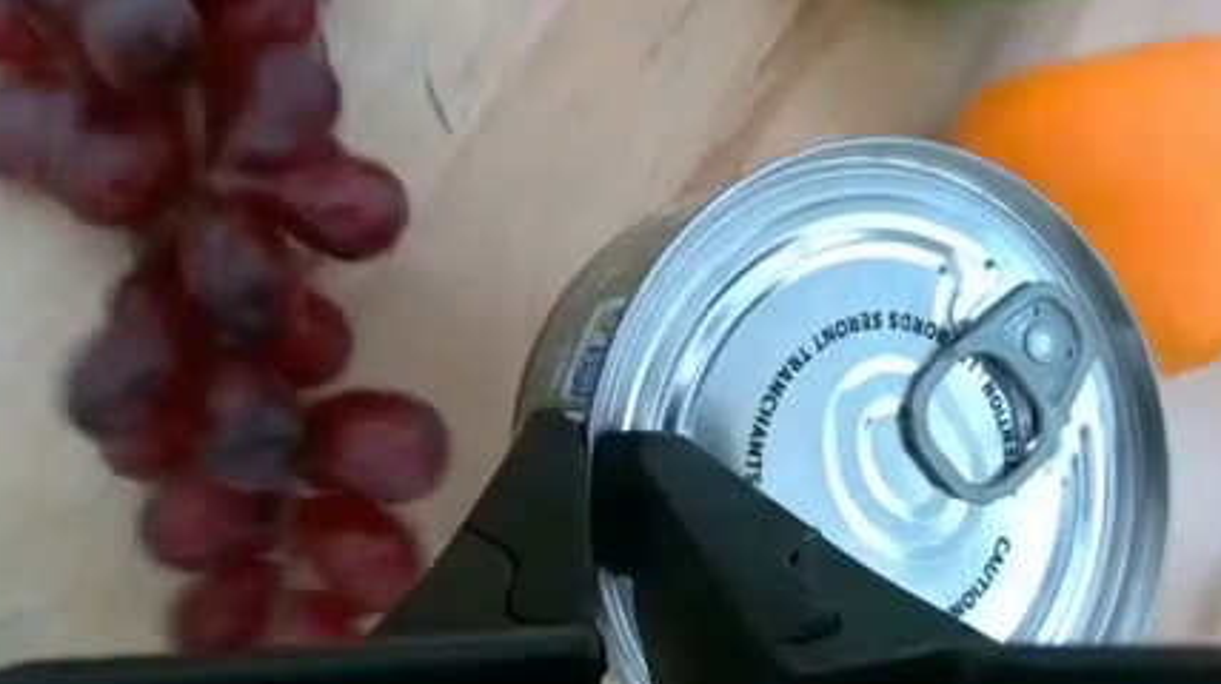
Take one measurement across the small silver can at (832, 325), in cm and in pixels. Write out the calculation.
Real size ~ 7.8 cm
Edges: (630, 230), (1167, 484)
Size in pixels = sqrt((1167 - 630)**2 + (484 - 230)**2) = 594 px
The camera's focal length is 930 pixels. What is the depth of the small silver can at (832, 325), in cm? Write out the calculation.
Depth = focal length * real size / size in pixels = 930 * 7.8 / 594 = 12.2 cm
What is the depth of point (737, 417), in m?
0.108
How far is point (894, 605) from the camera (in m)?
0.063
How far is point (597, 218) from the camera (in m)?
0.208
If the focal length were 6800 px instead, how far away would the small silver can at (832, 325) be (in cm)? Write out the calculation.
Depth = focal length * real size / size in pixels = 6800 * 7.8 / 594 = 89.3 cm
